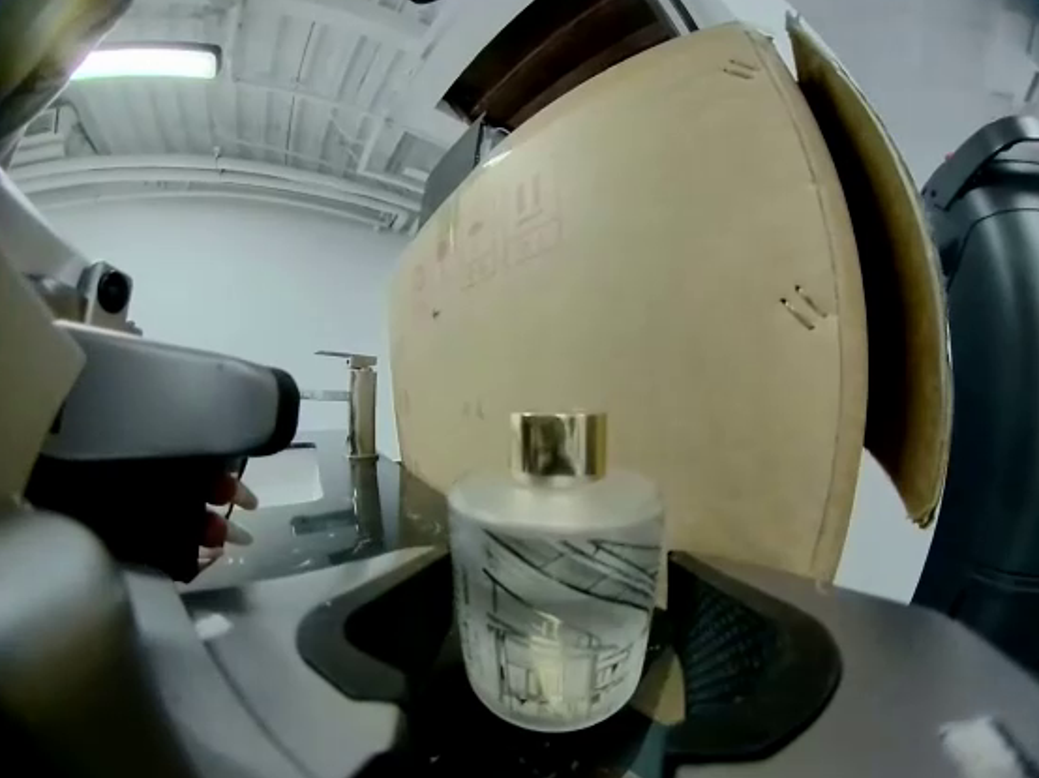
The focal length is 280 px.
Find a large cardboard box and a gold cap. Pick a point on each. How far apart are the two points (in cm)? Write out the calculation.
Large cardboard box: pixel (651, 257), depth ≈ 11.7 cm
Gold cap: pixel (552, 443), depth ≈ 6.6 cm
Gap across the image ≈ 9.1 cm
Depth gap = 11.7 − 6.6 = 5.1 cm
Total distance = √(gap across the image² + depth gap²) = √(9.1² + 5.1²) = 10.4 cm
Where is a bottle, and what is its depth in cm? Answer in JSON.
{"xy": [556, 542], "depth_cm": 5.3}
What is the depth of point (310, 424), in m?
1.738
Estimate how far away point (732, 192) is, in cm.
8.8
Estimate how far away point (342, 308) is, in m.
1.935
